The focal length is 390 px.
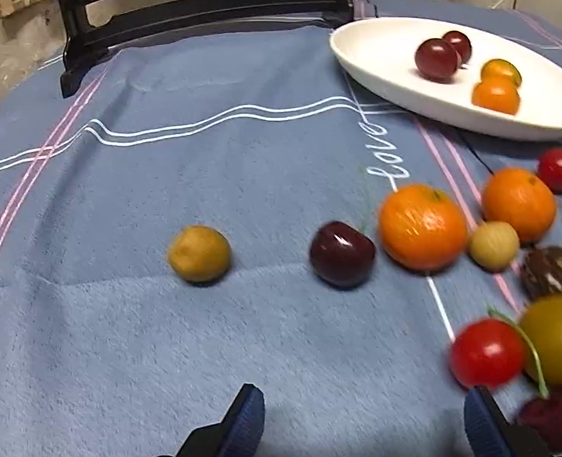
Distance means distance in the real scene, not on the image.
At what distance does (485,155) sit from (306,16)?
371 millimetres

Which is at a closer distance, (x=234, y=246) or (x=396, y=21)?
(x=234, y=246)

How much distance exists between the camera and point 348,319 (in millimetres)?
158

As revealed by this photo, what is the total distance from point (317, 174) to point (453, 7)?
0.589 metres

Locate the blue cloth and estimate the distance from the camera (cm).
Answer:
(391,155), 24.0 cm

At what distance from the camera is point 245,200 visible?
8.59 inches

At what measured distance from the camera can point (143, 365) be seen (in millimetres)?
150

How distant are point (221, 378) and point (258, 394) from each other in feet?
0.128

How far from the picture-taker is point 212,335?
0.518 feet

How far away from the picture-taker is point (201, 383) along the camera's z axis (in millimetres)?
143

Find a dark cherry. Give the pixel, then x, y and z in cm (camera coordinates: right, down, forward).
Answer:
(560, 417), at (9.3, 6.2, 9.3)

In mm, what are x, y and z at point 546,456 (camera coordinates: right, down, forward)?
(59, 50, 60)

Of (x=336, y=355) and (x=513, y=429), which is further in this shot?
(x=336, y=355)

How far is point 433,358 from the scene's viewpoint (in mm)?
140

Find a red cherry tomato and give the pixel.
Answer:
(486, 352)

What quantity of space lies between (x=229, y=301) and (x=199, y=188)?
8.4 cm

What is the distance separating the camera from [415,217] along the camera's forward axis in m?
0.162

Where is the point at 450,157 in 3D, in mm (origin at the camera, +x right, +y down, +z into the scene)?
(110, -51, 237)

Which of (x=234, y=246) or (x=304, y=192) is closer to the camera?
(x=234, y=246)

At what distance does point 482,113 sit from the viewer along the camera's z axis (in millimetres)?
219
